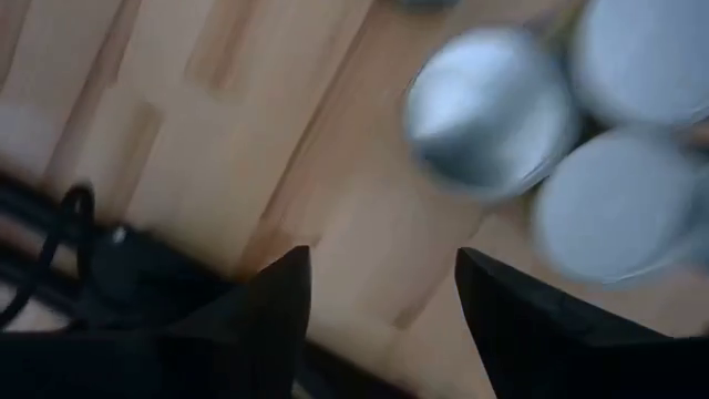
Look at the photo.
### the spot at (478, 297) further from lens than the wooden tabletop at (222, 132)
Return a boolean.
false

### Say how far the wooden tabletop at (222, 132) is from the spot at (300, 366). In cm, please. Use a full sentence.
The vector from the wooden tabletop at (222, 132) to the spot at (300, 366) has a length of 18.0 cm.

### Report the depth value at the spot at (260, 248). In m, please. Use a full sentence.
Along the camera's viewing axis, the spot at (260, 248) is 0.269 m out.

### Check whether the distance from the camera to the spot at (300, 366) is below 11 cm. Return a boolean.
false

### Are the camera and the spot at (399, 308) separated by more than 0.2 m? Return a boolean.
true

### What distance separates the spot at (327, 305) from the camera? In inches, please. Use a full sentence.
The range from the camera to the spot at (327, 305) is 11.0 in.

